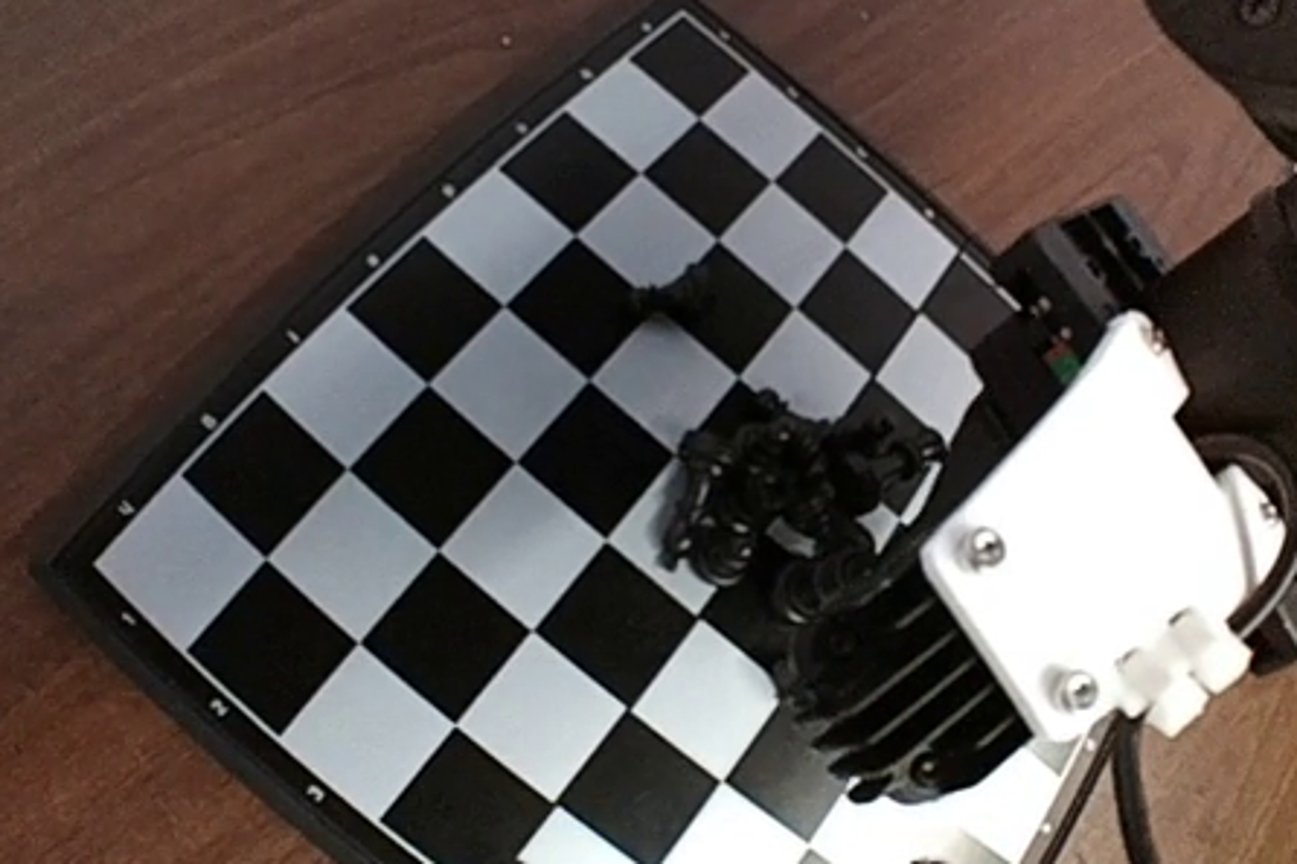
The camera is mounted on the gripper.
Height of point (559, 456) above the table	17 mm.
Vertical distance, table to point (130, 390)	0 mm.
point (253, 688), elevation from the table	16 mm.
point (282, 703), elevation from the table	16 mm.
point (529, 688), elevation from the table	16 mm.
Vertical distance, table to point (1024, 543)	152 mm.
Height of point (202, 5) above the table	0 mm.
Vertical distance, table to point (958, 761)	143 mm.
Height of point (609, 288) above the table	17 mm.
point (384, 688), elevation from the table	16 mm.
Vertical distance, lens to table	268 mm.
